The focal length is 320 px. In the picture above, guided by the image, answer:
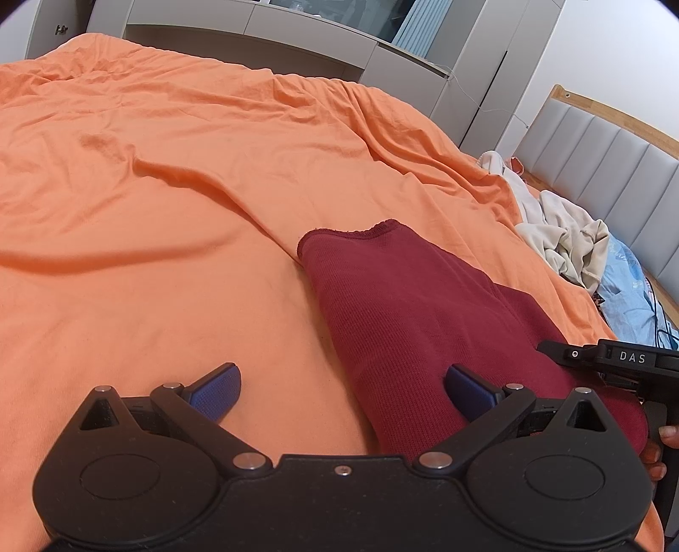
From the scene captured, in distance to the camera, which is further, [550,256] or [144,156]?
[550,256]

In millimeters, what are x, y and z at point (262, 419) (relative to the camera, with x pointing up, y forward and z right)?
(-62, 143, -40)

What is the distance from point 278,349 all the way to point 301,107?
27.73 inches

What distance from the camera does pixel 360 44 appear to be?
1.284m

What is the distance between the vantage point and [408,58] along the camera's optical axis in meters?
1.372

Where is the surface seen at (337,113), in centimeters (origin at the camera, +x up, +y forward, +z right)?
(44.9, 71.2, -1.5)

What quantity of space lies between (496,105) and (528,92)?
28.3 centimetres

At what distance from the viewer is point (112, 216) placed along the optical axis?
0.751ft

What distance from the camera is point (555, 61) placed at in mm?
1252

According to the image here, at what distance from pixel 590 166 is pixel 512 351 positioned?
1289 millimetres

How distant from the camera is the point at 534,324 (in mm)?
234

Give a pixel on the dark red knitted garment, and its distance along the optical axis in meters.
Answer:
(416,314), 0.173 meters

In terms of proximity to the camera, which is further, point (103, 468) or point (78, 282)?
point (78, 282)

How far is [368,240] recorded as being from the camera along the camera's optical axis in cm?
26.1

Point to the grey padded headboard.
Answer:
(615, 170)

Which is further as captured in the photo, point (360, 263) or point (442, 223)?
point (442, 223)

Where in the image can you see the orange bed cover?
[170,191]

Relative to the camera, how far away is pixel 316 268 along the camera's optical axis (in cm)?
22.7

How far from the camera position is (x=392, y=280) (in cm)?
21.0

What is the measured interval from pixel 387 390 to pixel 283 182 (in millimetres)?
323
